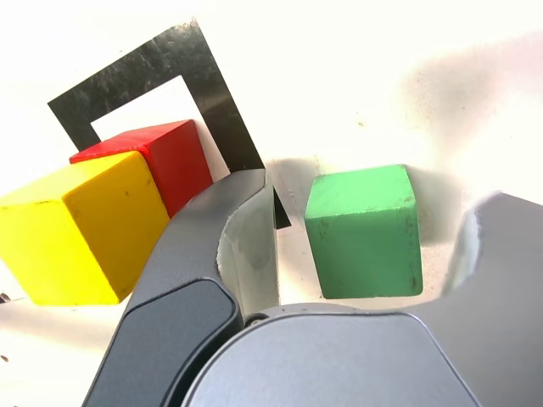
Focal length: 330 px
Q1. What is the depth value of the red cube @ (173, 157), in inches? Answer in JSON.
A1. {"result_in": 5.6}

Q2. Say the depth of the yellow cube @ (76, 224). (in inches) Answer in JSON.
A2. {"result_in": 3.8}

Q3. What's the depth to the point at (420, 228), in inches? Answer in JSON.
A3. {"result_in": 6.3}

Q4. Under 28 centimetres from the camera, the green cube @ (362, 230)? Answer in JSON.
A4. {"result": true}

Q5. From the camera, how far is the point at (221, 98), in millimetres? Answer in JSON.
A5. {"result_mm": 152}

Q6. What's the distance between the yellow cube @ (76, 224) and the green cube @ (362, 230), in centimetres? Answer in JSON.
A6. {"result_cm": 9.2}

